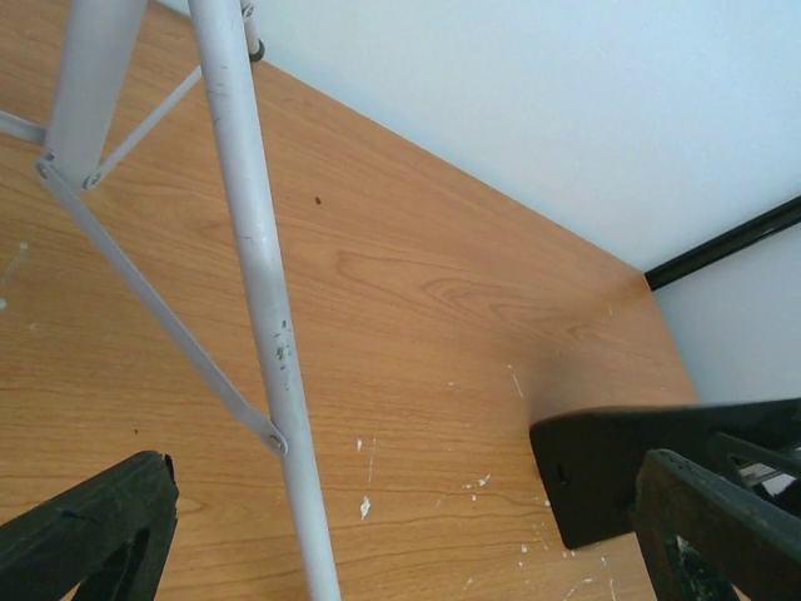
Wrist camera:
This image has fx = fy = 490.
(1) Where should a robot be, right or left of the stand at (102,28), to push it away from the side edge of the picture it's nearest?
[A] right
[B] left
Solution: B
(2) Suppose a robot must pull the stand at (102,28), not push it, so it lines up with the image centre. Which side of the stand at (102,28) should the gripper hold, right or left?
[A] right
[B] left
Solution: A
